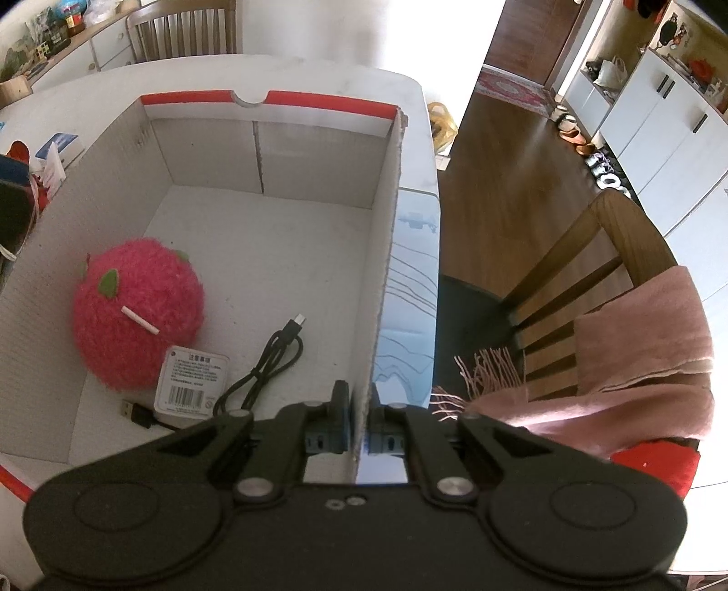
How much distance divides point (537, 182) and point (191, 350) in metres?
1.801

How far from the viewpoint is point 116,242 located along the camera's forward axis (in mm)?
215

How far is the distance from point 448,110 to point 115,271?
1303mm

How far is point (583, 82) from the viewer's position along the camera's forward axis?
169.1 centimetres

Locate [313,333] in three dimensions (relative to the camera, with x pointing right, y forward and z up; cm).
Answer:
(-3.0, 23.0, -1.7)

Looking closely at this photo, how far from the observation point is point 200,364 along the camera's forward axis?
0.185 metres

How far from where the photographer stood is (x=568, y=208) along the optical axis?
1439 millimetres

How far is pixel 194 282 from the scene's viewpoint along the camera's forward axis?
7.73 inches

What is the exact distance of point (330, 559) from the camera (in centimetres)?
3.9

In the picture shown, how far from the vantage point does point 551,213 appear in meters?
1.393

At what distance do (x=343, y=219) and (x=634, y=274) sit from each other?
0.387 m

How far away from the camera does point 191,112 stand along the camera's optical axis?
0.657 feet

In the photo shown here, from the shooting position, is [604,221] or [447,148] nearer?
[604,221]

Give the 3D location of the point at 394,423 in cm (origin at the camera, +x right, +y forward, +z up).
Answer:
(1.1, 9.5, -3.3)

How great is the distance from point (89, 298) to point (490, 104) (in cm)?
235.7

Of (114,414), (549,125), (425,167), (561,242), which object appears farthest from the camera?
(549,125)

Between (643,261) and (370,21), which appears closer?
(643,261)

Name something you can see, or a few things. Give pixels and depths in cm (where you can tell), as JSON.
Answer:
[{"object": "wooden chair", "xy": [605, 272], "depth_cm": 40.4}, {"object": "white cardboard box", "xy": [387, 237]}, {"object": "paper tag", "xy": [189, 382], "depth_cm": 18.0}, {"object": "coiled black USB cable", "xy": [266, 363]}, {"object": "fuzzy pink plush", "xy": [136, 313], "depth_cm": 15.3}, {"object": "pink scarf", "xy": [637, 345], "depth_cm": 29.9}]
